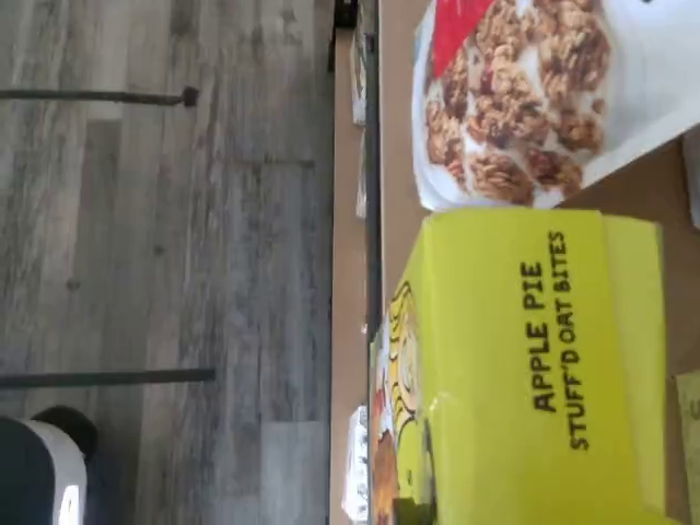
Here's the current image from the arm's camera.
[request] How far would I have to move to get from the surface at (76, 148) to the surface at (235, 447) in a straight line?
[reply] 55.1 centimetres
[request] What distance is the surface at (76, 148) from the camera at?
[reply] 108.5 centimetres
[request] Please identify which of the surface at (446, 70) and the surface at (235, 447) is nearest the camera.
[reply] the surface at (446, 70)
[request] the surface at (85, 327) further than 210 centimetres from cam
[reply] no
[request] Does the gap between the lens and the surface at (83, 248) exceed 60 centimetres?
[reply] yes
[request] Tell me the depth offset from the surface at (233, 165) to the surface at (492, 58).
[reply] -86.6 centimetres
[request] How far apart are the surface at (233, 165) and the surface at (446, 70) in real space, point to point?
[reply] 87.1 centimetres
